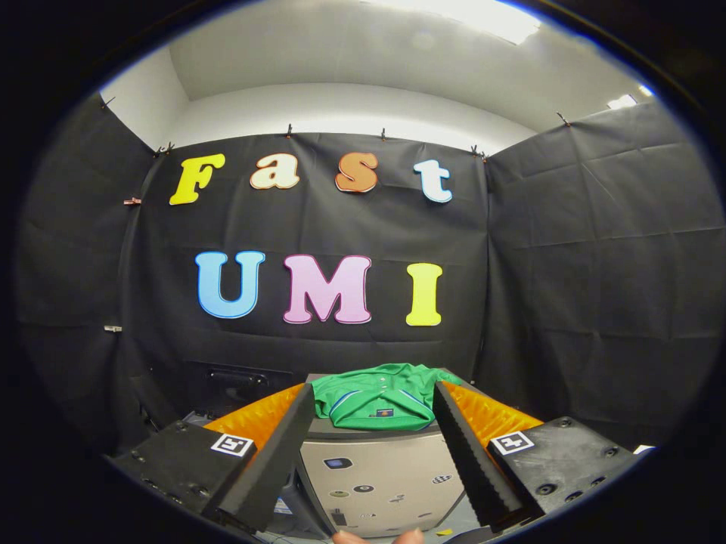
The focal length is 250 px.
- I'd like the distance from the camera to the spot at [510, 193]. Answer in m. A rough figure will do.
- 0.91 m from the camera.
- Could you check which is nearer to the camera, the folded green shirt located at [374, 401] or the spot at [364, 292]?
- The folded green shirt located at [374, 401] is the nearer one.
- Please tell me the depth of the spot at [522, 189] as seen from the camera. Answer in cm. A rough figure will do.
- It's roughly 83 cm from the lens.
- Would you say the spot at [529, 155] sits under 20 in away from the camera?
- no
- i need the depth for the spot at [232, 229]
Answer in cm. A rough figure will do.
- Depth: 95 cm.
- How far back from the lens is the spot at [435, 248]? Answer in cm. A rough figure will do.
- It's about 103 cm away.
